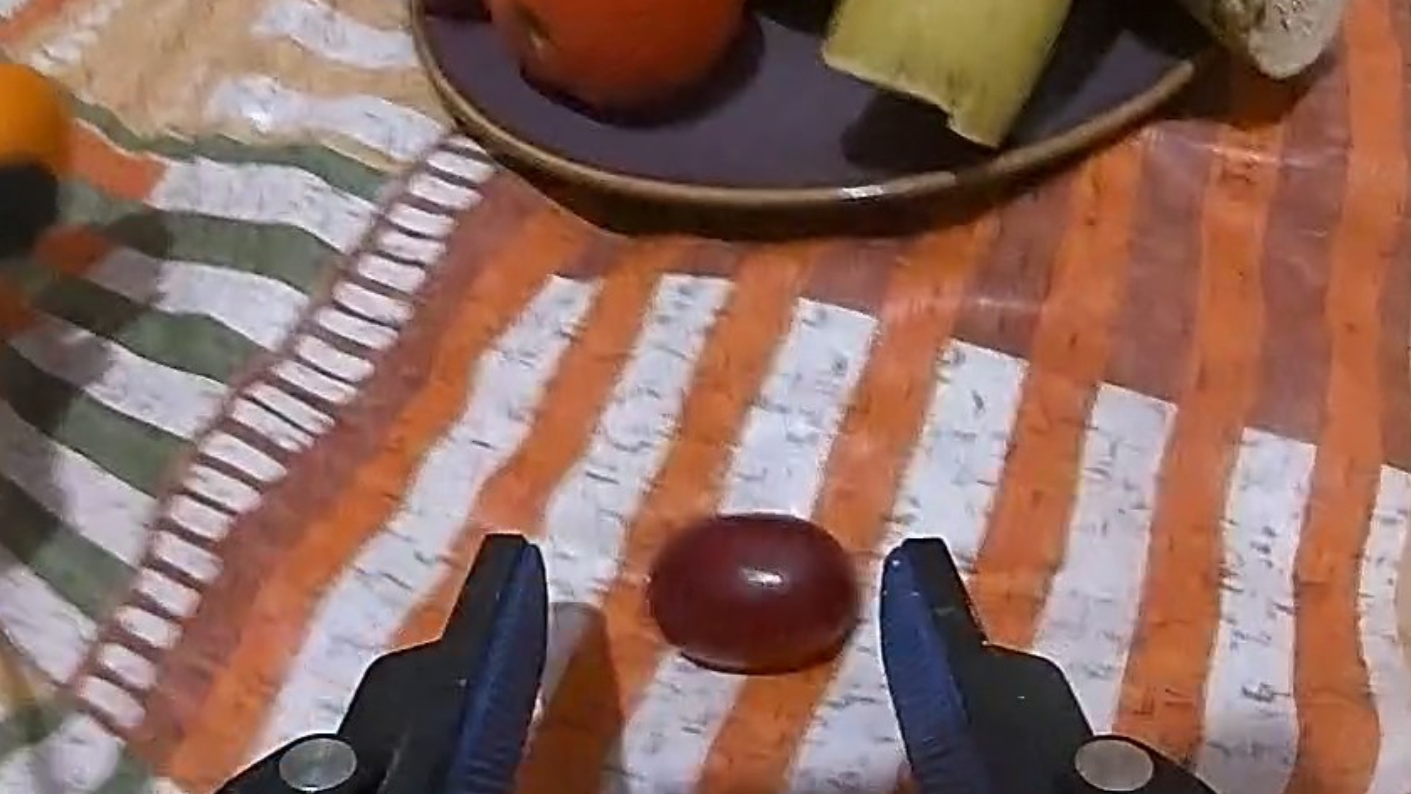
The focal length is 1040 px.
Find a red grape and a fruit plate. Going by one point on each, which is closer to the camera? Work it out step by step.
Red grape: pixel (754, 592), depth ≈ 12.7 cm
Fruit plate: pixel (787, 155), depth ≈ 18.0 cm
Comparison: 12.7 < 18.0
Closer: red grape
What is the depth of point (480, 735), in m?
0.09
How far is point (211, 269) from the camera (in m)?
0.20
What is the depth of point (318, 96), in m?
0.22
